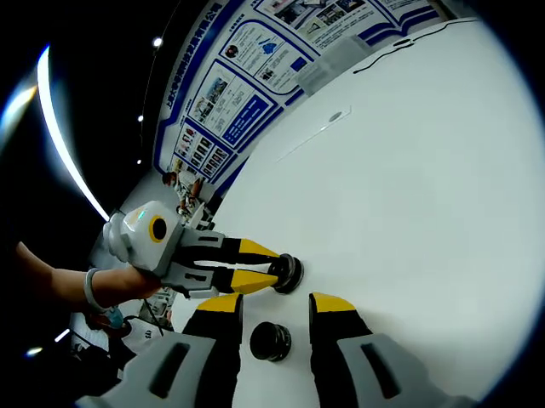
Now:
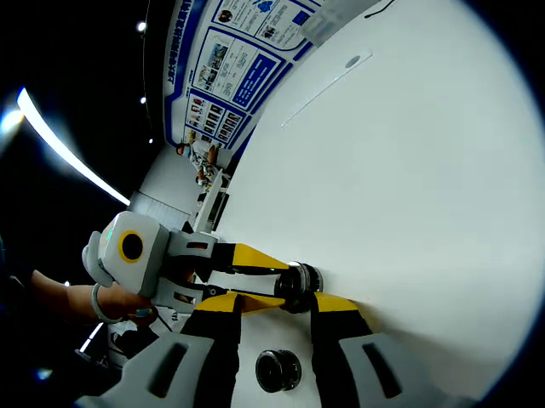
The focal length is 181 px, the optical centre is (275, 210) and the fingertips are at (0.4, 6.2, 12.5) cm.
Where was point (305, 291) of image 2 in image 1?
[291, 276]
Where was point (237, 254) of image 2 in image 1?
[242, 245]
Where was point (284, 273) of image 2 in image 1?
[276, 261]
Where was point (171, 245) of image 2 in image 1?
[184, 238]
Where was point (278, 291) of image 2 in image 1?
[271, 272]
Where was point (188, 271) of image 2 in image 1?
[198, 258]
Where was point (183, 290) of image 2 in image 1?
[194, 271]
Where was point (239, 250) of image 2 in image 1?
[244, 243]
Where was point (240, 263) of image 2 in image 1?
[245, 251]
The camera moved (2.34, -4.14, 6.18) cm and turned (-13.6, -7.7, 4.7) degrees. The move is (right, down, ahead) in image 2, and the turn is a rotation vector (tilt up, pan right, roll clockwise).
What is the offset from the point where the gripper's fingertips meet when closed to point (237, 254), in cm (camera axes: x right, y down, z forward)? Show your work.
Same point in image 1: (242, 245)
Lens distortion: small
Without the rotation = (242, 245) rotated by (13.6, 7.7, -4.7) degrees = (268, 203)
Parallax in y = 203 - 254 = -51 px
Pixels from centre = 203 - 210 = -7 px
Depth = (focal length * move down - pixels from centre * move ahead) / parallax = (181 * (-4.14) - (-7) * 6.18) / (-51) = (-749.34 - (-43.26)) / (-51) = -706.08 / (-51) = 13.8 cm
Right of the camera ~ -3.1 cm
Down from the camera ~ 3.5 cm
Offset = (right, down, depth) - fingertips = (-3.1, 3.5, 13.8) - (0.4, 6.2, 12.5) = (-3.5, -2.7, 1.3) cm
Between the fingers? no
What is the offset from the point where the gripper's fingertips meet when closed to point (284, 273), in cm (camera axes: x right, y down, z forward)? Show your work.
Same point in image 1: (276, 261)
Lens distortion: small
Without the rotation = (276, 261) rotated by (13.6, 7.7, -4.7) degrees = (302, 216)
Parallax in y = 216 - 273 = -57 px
Pixels from centre = 216 - 210 = 6 px
Depth = (focal length * move down - pixels from centre * move ahead) / parallax = (181 * (-4.14) - 6 * 6.18) / (-57) = (-749.34 - 37.08) / (-57) = -786.42 / (-57) = 13.8 cm
Right of the camera ~ 0.7 cm
Down from the camera ~ 5.0 cm
Offset = (right, down, depth) - fingertips = (0.7, 5.0, 13.8) - (0.4, 6.2, 12.5) = (0.3, -1.2, 1.3) cm
Between the fingers? maybe
